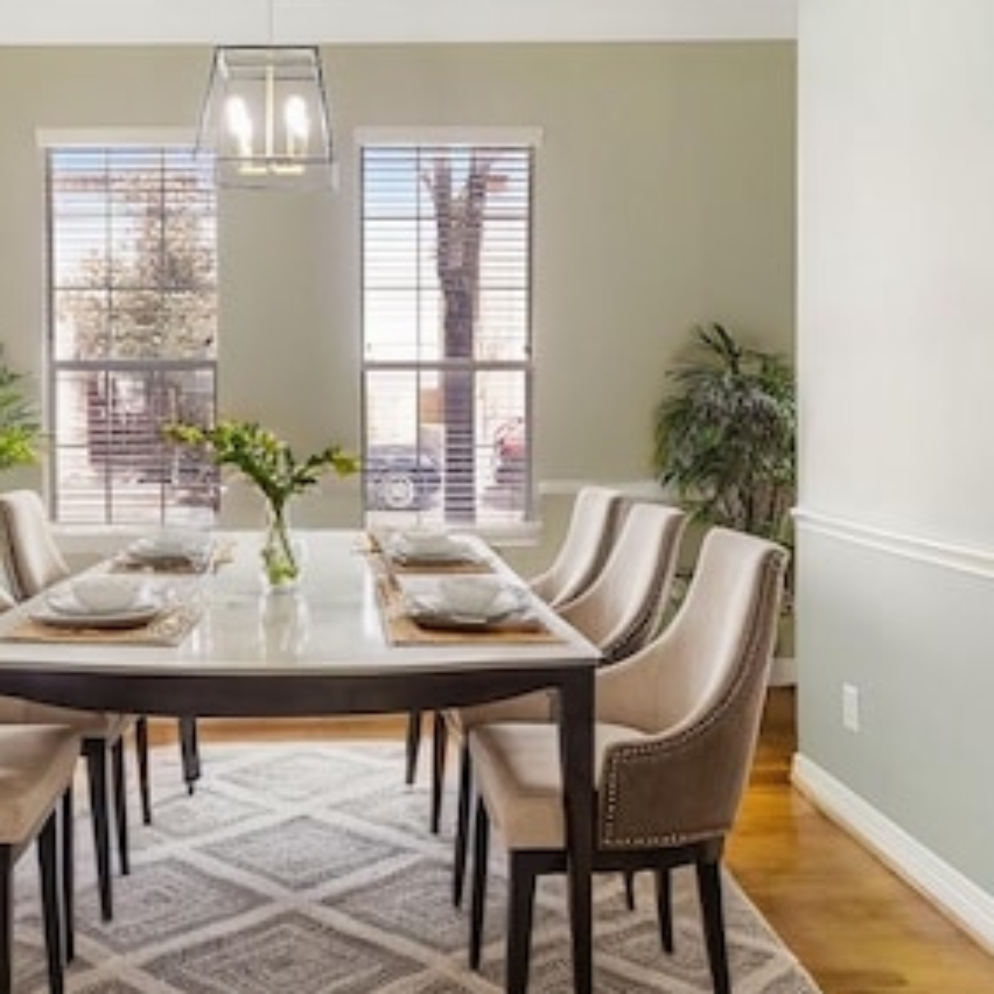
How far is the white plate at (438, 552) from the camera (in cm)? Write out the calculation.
Edges: (390, 551), (473, 550)
Physical size ≈ 21.7 cm
Size in the image = sqrt((473 - 390)^2 + (551 - 550)^2) = 83 px
Focal length ≈ 1290 px
Depth = focal length * physical size / size in the image = 1290 * 21.7 / 83 = 337.3 cm
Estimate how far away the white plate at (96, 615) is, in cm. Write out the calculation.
Edges: (43, 610), (162, 618)
Physical size ≈ 23.6 cm
Size in the image = sqrt((162 - 43)^2 + (618 - 610)^2) = 119 px
Depth = focal length * physical size / size in the image = 1290 * 23.6 / 119 = 255.8 cm
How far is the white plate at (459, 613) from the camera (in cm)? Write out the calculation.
Edges: (406, 611), (526, 609)
Physical size ≈ 23.2 cm
Size in the image = sqrt((526 - 406)^2 + (611 - 609)^2) = 120 px
Depth = focal length * physical size / size in the image = 1290 * 23.2 / 120 = 249.4 cm
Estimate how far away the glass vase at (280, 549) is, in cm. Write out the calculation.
Edges: (272, 509), (284, 589)
Physical size ≈ 18.4 cm
Size in the image = sqrt((284 - 272)^2 + (589 - 509)^2) = 81 px
Depth = focal length * physical size / size in the image = 1290 * 18.4 / 81 = 293.0 cm
